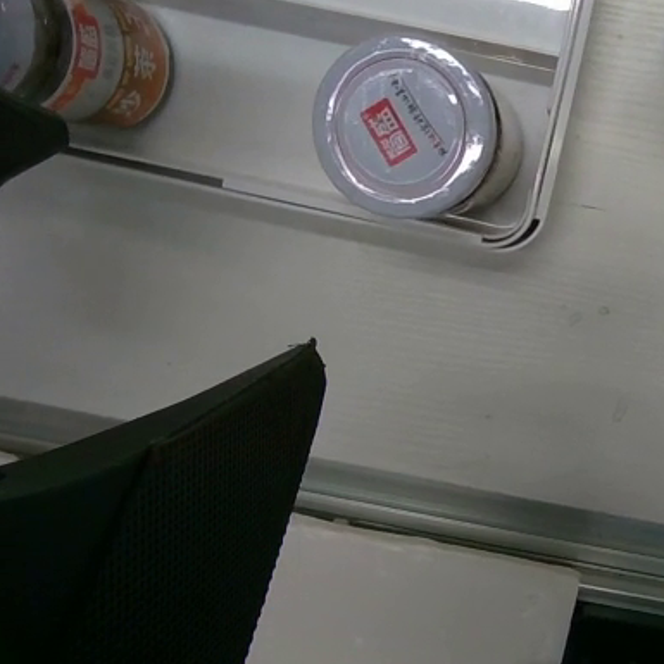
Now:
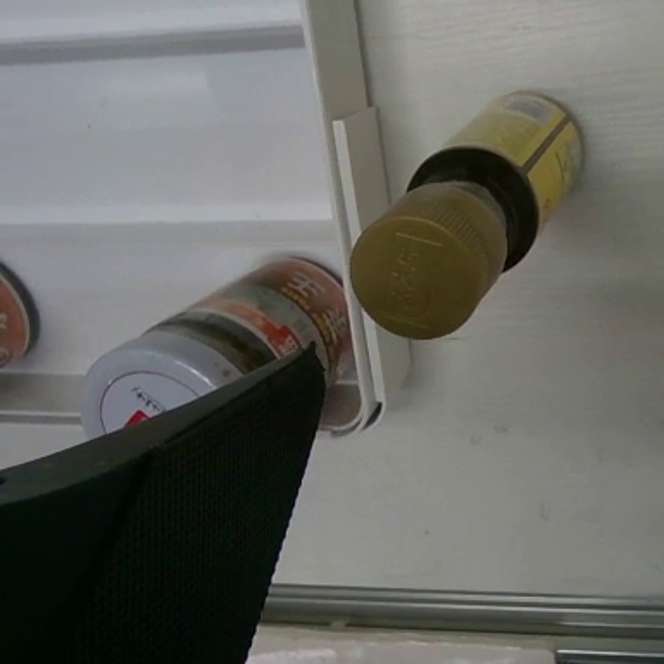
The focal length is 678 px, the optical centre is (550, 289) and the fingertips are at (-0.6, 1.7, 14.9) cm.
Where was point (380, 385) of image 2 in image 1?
[544, 202]
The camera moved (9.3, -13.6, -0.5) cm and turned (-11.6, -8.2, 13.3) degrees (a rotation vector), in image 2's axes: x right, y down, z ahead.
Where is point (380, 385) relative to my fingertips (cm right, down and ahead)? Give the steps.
In image 1: (544, 202)
Lens distortion: small
Without the rotation = (544, 202) rotated by (11.6, 8.2, -13.3) degrees = (605, 49)
Shift in y = 49 - 385 = -336 px
Pixels from centre = 49 - 289 = -240 px
Depth = (focal length * move down - pixels from centre * move ahead) / shift = (678 * (-13.6) - (-240) * (-0.5)) / (-336) = (-9220.8 - 120) / (-336) = -9340.8 / (-336) = 27.8 cm
Right of the camera = (x - centre x) * depth / focal length = (380 - 550) * 27.8 / 678 = -7.0 cm
Down from the camera = (y - centre y) * depth / focal length = (385 - 289) * 27.8 / 678 = 3.9 cm
From the fingertips = (right, down, depth) - fingertips = (-7.0, 3.9, 27.8) - (-0.6, 1.7, 14.9) = (-6.4, 2.2, 12.9) cm
Is that point where the fingertips would close? no
